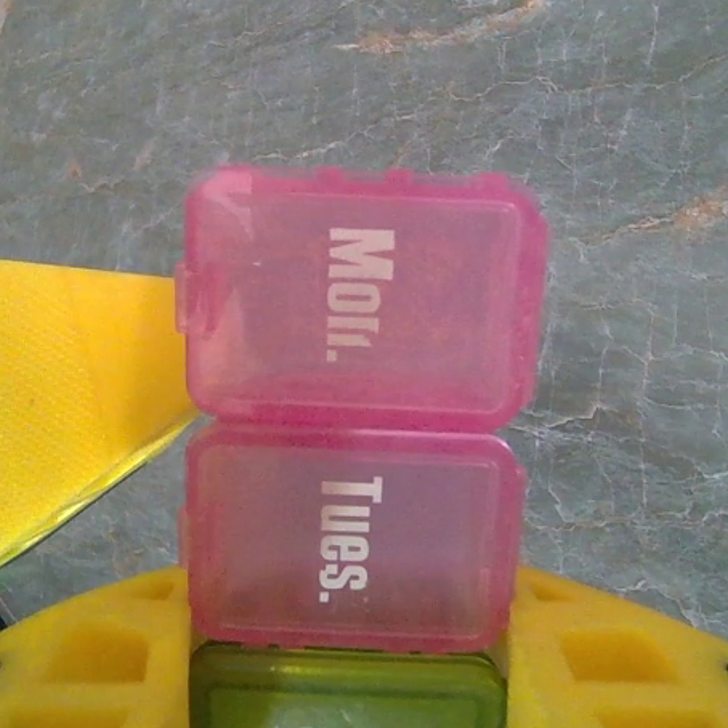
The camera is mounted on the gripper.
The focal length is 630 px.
0.05 m of clearance, enough for the pill organiser @ (347, 299)?
Yes
What's the end-to-end length of the pill organiser @ (347, 299)? Answer in metres. Round it.
0.04 m
Checking: how far is the pill organiser @ (347, 299) from my camera right now? Answer in metres. Round it.
0.07 m
